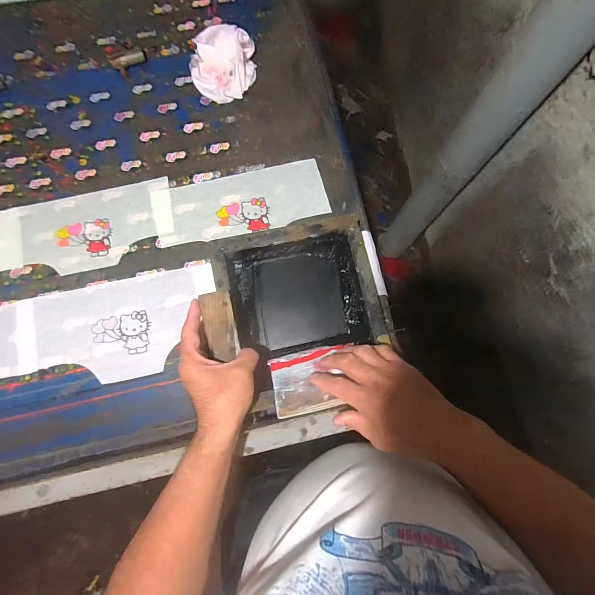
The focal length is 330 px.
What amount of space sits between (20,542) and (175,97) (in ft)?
5.94

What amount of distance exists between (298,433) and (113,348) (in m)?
0.30

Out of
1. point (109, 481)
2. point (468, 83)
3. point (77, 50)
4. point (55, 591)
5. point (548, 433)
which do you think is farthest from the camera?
point (55, 591)

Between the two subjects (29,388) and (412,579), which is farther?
(29,388)

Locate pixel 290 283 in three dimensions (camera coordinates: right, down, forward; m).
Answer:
(-0.011, -0.023, 0.519)

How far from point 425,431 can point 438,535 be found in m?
0.09

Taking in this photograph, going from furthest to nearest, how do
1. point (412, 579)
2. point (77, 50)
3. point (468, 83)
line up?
point (468, 83)
point (77, 50)
point (412, 579)

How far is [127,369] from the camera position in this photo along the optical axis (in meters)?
0.48

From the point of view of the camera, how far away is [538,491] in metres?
0.34

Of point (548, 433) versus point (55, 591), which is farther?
point (55, 591)

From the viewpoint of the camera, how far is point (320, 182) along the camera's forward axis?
0.55 m

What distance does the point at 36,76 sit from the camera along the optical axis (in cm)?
61.0

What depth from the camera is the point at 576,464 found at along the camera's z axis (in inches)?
29.36

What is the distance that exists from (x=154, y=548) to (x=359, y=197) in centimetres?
55.9

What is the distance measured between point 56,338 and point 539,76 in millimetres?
921

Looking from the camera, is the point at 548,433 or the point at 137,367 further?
the point at 548,433

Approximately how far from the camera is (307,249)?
20.38 inches

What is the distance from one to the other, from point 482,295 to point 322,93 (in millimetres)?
775

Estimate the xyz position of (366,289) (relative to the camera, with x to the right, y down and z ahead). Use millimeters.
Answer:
(99, -11, 470)

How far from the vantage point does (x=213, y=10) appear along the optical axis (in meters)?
0.65

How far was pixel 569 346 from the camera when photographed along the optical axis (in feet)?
2.44

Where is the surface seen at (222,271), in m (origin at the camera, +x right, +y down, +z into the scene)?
(-0.107, -0.037, 0.465)

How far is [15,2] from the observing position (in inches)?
25.95
